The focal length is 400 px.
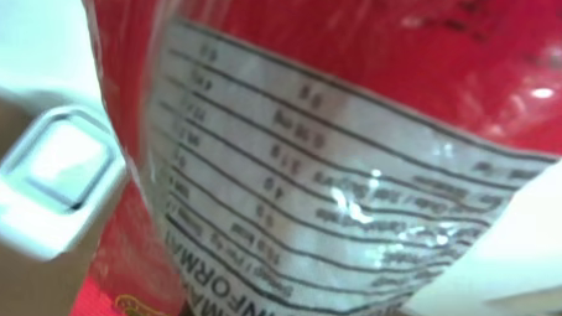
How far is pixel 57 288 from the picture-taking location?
1.301ft

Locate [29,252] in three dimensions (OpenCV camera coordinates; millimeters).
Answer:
(-251, 94, 387)

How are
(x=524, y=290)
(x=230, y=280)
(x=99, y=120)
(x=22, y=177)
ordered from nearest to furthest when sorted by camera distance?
(x=230, y=280)
(x=22, y=177)
(x=99, y=120)
(x=524, y=290)

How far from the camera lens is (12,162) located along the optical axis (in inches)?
13.99

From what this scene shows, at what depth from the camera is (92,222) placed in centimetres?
44.4

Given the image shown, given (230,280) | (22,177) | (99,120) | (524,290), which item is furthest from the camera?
(524,290)

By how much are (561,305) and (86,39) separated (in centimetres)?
67.2

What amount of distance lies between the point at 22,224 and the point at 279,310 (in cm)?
37.2

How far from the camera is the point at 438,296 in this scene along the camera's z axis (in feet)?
2.033

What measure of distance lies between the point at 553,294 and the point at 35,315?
617mm

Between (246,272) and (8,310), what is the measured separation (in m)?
0.408

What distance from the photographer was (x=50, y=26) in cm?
35.2

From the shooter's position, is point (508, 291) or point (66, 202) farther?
point (508, 291)

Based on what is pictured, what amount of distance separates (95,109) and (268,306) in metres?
0.419

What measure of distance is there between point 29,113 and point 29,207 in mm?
155

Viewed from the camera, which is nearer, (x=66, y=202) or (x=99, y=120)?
(x=66, y=202)

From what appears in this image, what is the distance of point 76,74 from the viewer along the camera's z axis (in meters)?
0.393

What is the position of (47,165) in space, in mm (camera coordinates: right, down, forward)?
(-223, 7, 370)

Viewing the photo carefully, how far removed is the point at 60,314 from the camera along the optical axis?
1.275ft

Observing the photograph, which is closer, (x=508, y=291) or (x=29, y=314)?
(x=29, y=314)

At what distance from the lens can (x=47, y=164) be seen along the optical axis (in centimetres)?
37.0

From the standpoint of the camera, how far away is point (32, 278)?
387mm

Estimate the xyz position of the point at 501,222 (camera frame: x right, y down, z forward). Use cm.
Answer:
(24.2, 7.0, 45.9)
